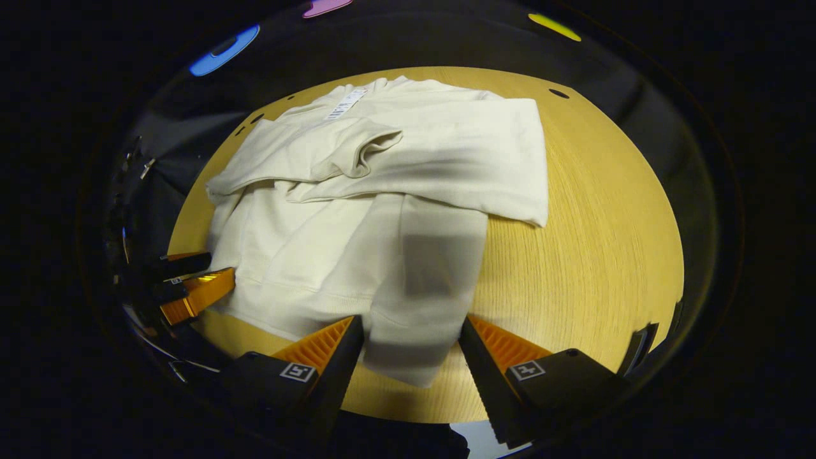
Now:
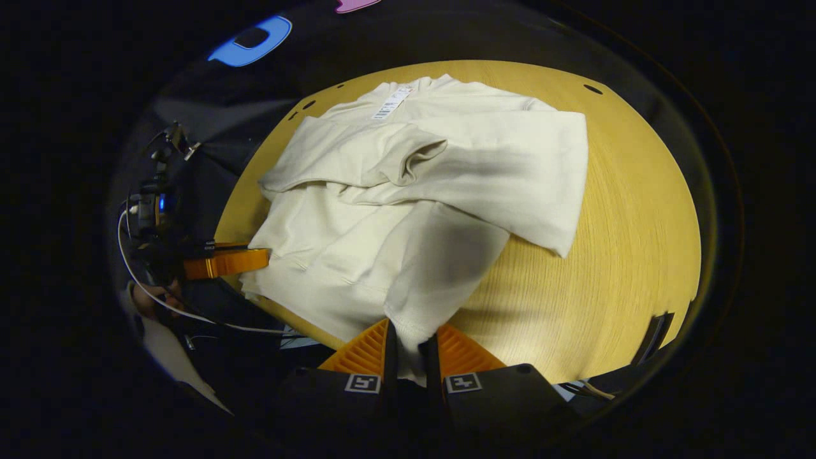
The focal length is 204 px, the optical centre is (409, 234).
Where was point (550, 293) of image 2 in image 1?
[547, 293]
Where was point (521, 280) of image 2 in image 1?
[512, 283]
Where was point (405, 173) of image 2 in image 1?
[359, 164]
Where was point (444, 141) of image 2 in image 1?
[399, 132]
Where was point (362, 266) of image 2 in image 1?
[312, 285]
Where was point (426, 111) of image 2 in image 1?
[380, 109]
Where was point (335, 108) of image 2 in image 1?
[288, 112]
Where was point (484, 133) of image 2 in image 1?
[446, 125]
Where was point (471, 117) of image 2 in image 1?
[430, 110]
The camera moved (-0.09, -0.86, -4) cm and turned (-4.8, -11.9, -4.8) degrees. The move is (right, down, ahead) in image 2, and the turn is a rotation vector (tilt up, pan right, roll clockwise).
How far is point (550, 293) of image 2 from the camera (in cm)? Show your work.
Same point in image 1: (547, 293)
Lens distortion: too large to triangulate
Depth ≈ 14.5 cm
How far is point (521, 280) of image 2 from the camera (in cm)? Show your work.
Same point in image 1: (512, 283)
Lens distortion: too large to triangulate
Depth ≈ 15.9 cm
